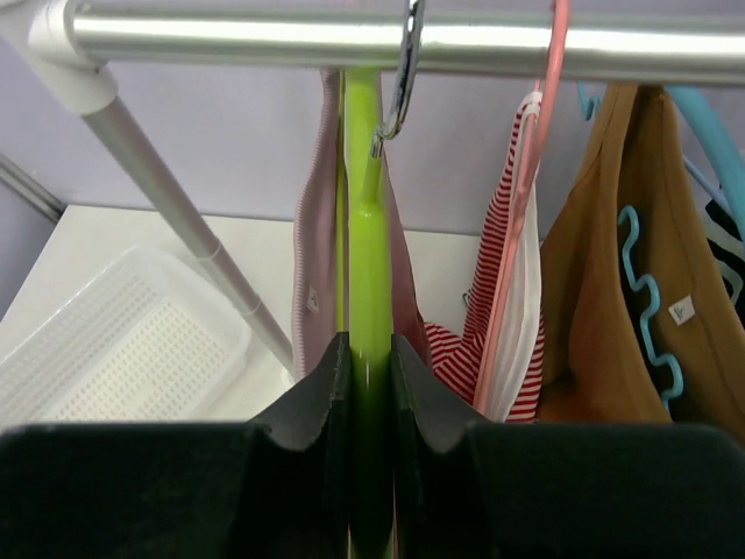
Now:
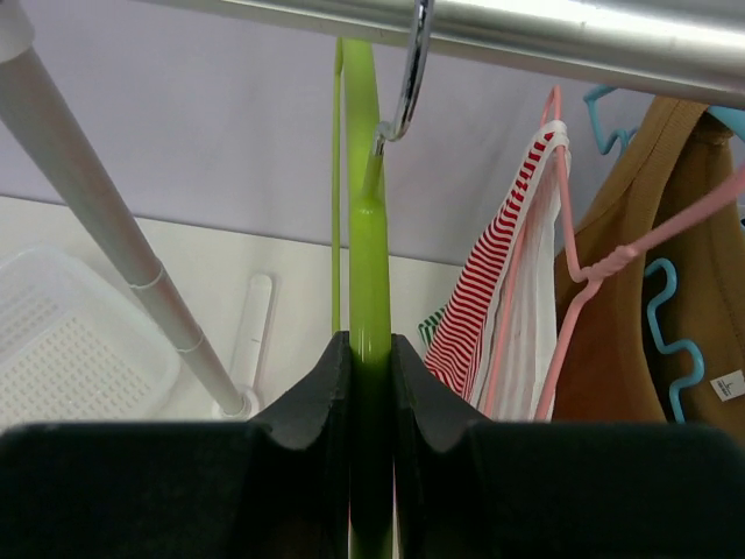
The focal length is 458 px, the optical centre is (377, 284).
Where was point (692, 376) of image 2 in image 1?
[651, 307]
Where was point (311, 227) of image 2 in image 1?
hidden
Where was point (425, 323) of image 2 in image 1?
[468, 292]
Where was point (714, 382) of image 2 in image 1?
[671, 309]
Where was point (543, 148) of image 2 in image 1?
[522, 120]
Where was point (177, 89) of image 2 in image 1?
[234, 102]
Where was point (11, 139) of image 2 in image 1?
[113, 159]
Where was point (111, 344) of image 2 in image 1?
[198, 323]
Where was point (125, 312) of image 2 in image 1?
[206, 293]
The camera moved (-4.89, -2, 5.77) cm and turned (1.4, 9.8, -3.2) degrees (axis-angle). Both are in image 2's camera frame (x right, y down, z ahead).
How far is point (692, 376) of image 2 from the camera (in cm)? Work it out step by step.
Same point in image 1: (651, 307)
Lens distortion: small
With the camera's turn undone = (651, 307) rotated by (-1.4, -9.8, 3.2) degrees = (552, 328)
Parallax in x = 552 - 692 = -140 px
Pixels from centre = 552 - 377 = 175 px
Depth = (focal length * move right - pixels from centre * move ahead) / parallax = (458 * (-4.89) - 175 * 5.77) / (-140) = (-2239.62 - 1009.75) / (-140) = -3249.37 / (-140) = 23.2 cm
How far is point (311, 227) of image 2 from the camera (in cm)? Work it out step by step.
Same point in image 1: hidden, so can't triangulate
Depth ≈ 64.9 cm
